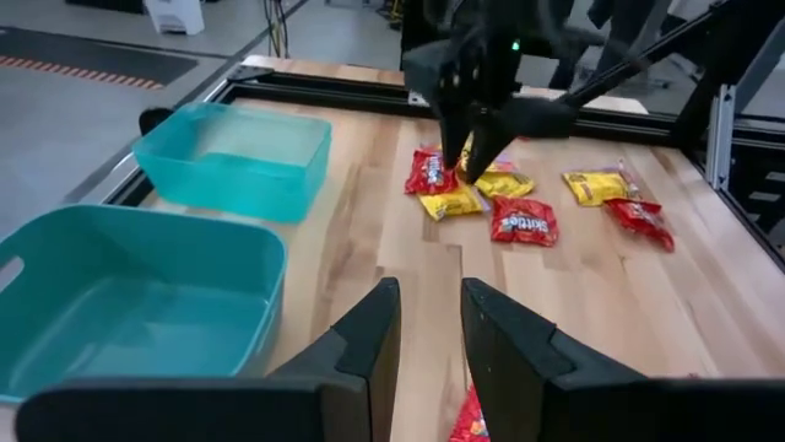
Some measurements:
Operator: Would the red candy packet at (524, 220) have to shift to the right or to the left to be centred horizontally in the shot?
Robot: left
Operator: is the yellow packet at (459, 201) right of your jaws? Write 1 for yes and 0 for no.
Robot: 1
